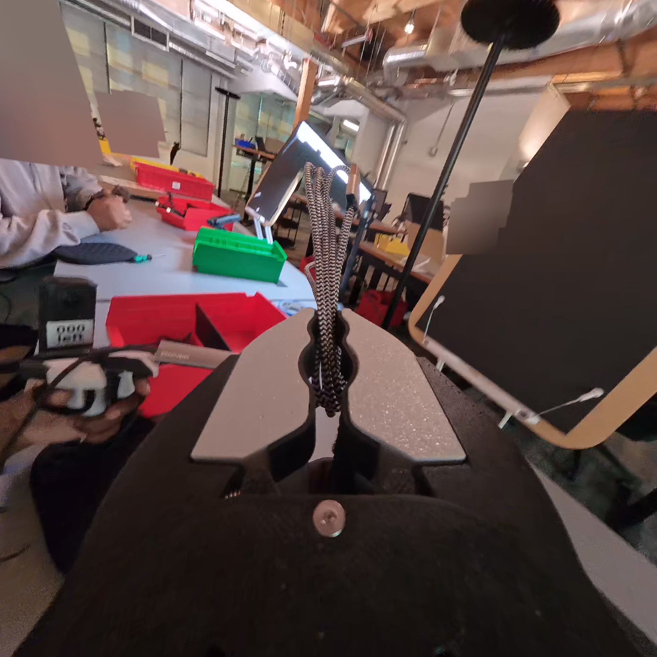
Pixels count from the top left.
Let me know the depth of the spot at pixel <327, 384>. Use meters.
around 0.123 m
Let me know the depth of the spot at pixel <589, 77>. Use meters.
around 3.443 m
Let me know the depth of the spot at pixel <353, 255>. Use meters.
around 1.024 m
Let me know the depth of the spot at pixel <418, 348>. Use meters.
around 2.527 m
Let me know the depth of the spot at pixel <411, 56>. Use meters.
around 3.457 m
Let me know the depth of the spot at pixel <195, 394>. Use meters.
around 0.079 m
